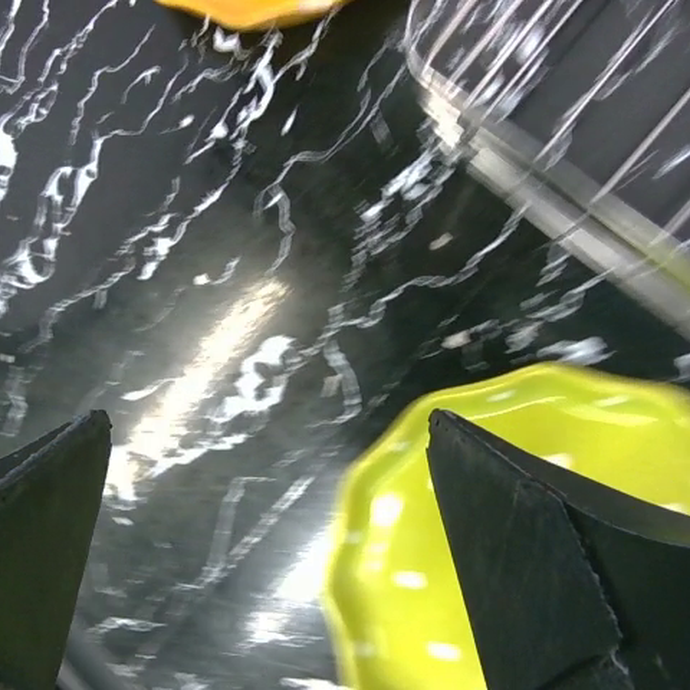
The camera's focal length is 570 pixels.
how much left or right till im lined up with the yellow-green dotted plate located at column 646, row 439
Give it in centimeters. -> right by 16.2 cm
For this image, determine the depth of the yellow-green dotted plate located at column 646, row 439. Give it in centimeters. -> 23.9 cm
